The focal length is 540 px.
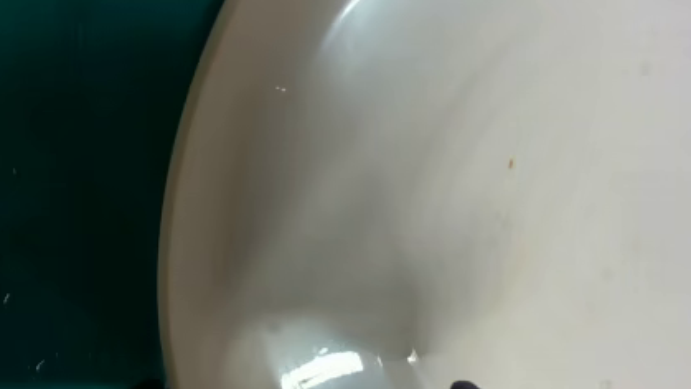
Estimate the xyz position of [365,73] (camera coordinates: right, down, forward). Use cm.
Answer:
(0.3, -2.1, 9.4)

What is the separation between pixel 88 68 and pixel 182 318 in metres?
0.046

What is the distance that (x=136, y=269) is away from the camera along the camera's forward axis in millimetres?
95

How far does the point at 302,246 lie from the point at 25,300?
0.051 meters

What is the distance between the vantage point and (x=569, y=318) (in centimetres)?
12.0

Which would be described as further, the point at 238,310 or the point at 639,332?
the point at 639,332

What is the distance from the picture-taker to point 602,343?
0.408 ft

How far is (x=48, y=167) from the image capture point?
0.286 feet

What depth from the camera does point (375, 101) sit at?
0.096m

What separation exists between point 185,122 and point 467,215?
0.181 feet

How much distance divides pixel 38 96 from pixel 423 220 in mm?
70

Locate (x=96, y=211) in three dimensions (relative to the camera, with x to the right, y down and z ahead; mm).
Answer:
(-44, 3, 91)

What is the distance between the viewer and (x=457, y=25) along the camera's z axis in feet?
0.317

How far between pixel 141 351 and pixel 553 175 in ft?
0.286

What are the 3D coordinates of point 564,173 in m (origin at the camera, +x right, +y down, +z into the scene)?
(0.043, -0.004, 0.109)

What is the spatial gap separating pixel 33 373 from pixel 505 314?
9.5 cm

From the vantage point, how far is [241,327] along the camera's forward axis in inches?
3.90

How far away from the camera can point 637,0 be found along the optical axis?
0.104 metres

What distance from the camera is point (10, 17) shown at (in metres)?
0.081

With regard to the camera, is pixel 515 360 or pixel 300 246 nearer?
pixel 300 246

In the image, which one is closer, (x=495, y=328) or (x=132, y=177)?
(x=132, y=177)
